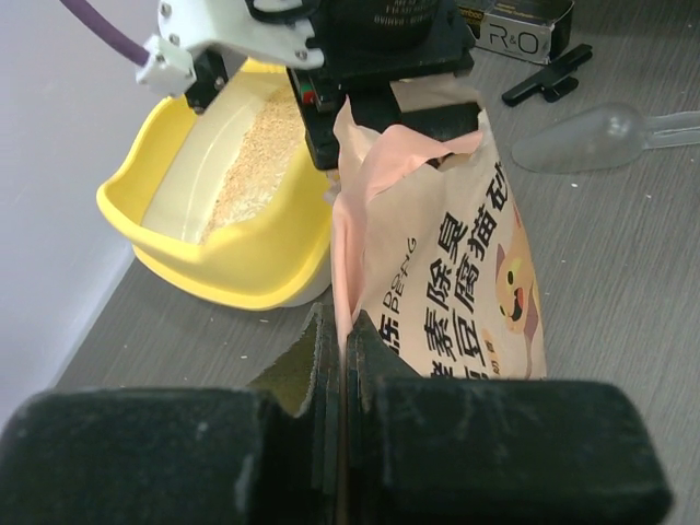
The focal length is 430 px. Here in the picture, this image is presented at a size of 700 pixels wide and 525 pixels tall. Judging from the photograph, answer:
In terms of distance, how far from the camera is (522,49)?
48.1 cm

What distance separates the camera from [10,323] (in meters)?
0.55

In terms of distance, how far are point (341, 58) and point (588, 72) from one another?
1.233ft

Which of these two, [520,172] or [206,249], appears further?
[520,172]

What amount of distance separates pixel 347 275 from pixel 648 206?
368mm

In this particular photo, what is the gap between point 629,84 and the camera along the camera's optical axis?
17.02 inches

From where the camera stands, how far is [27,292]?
55.7 cm

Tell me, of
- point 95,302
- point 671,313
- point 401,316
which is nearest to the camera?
point 401,316

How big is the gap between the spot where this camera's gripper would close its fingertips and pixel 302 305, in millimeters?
340

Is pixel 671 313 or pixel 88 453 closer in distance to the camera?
pixel 88 453

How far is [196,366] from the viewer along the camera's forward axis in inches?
20.04

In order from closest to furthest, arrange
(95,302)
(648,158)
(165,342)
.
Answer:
1. (648,158)
2. (165,342)
3. (95,302)

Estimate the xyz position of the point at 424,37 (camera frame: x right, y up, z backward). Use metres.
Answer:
(0.037, 0.113, -0.211)

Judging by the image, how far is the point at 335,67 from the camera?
0.20 meters

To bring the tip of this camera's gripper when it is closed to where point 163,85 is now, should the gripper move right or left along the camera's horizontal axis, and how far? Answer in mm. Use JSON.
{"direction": "left", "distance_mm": 81}

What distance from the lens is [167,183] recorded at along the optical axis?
0.54 m

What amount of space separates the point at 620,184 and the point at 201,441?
0.46m

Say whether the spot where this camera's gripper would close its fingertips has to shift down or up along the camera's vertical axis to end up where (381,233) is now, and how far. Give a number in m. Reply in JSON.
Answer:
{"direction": "up", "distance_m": 0.030}

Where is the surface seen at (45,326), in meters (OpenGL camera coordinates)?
(-0.424, -0.085, -0.589)

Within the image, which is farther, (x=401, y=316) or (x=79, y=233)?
(x=79, y=233)

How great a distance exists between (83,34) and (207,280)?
0.36 metres

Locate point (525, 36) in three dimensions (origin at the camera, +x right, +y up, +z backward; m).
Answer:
(0.190, 0.249, -0.464)

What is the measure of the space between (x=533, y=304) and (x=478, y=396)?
305 mm

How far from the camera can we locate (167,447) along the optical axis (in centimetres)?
3.1

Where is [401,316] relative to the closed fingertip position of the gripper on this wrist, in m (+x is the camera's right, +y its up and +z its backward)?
(0.024, -0.003, -0.025)

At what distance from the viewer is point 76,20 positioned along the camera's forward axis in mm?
504

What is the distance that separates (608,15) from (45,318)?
798 mm
